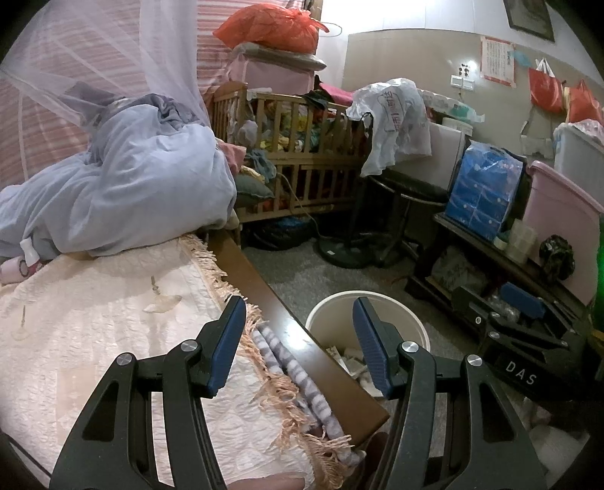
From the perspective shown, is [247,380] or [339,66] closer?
[247,380]

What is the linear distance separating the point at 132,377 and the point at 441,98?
55.49 inches

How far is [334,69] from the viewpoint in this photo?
160.9cm

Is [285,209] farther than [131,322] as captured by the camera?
Yes

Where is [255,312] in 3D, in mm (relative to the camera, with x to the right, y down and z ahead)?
(-59, 89, 300)

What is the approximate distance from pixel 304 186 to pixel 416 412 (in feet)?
3.945

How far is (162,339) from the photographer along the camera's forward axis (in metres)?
0.261

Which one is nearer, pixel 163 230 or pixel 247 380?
pixel 247 380

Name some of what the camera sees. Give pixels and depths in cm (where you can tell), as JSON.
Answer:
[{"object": "bed", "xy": [94, 332]}, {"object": "bin", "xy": [321, 320], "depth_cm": 49.1}]

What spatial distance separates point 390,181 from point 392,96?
42.0 centimetres

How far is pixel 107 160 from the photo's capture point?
0.309 m

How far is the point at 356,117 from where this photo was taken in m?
1.030

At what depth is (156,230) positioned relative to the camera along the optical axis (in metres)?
0.366

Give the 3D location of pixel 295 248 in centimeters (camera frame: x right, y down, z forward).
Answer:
(-2.1, 1.3, 132.5)

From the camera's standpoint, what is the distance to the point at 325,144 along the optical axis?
1.122m

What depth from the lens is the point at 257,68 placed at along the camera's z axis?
0.945 meters

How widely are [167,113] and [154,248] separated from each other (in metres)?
0.362

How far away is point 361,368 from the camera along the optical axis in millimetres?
529
